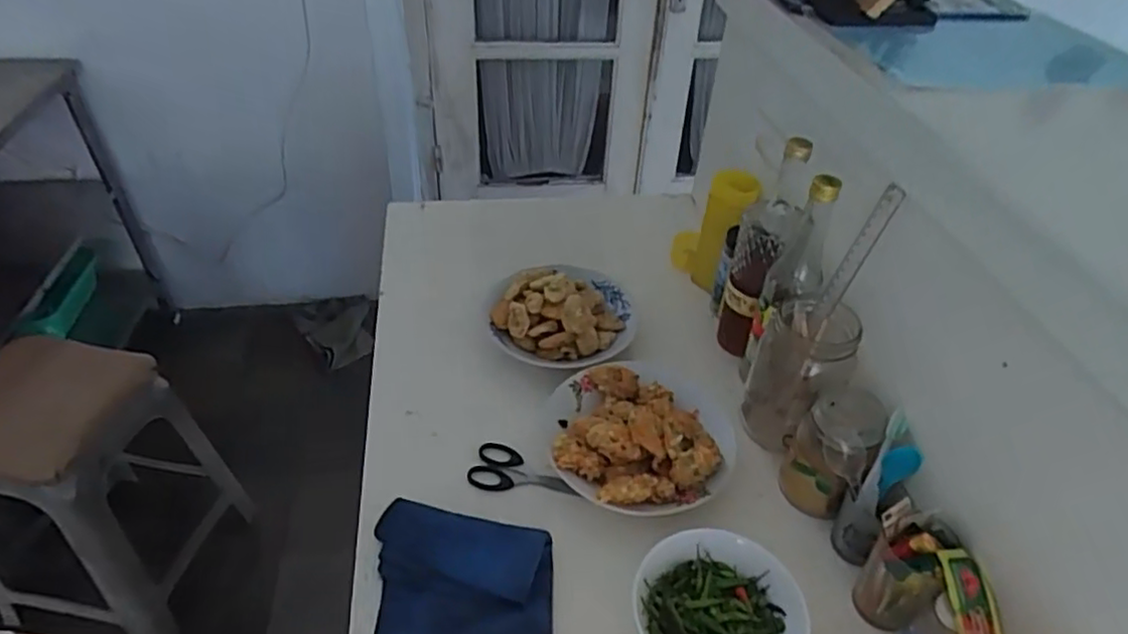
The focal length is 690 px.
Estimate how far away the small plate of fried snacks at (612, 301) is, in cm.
87.0
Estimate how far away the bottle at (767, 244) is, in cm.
81.0
